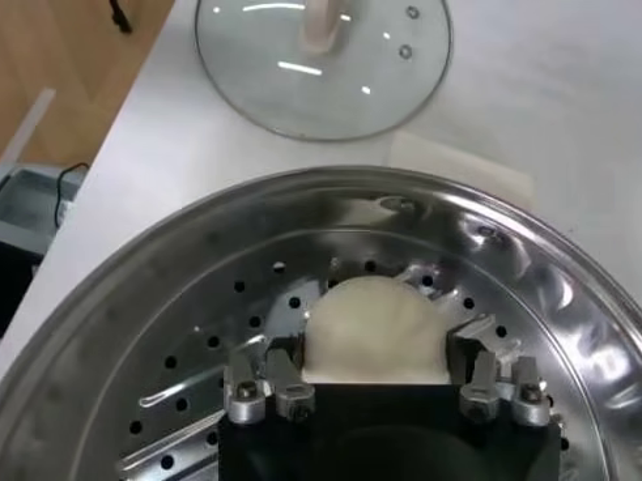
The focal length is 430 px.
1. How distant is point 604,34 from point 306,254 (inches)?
about 18.8 inches
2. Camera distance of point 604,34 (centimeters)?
about 47.7 centimeters
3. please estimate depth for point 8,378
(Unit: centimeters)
about 17.5 centimeters
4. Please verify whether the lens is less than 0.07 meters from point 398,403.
no
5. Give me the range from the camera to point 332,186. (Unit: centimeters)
about 20.6 centimeters
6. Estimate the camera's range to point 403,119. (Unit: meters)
about 0.444 meters
